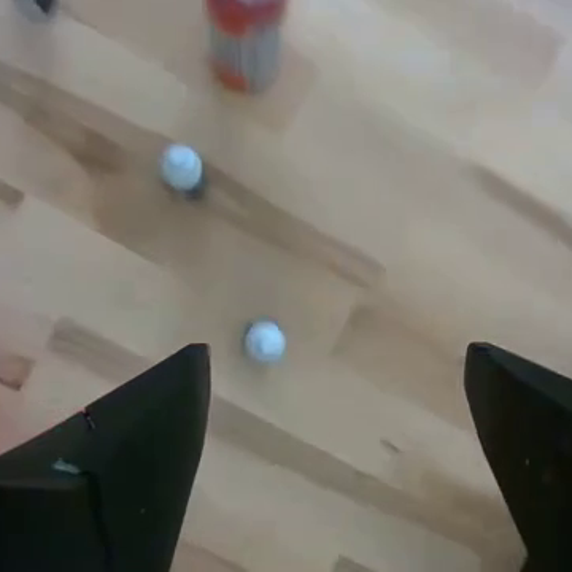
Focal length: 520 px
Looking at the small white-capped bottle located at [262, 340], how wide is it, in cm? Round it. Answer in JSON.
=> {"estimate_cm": 2}
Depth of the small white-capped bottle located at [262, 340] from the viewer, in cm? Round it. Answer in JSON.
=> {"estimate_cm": 26}
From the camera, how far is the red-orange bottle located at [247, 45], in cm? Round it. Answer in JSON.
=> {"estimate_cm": 22}
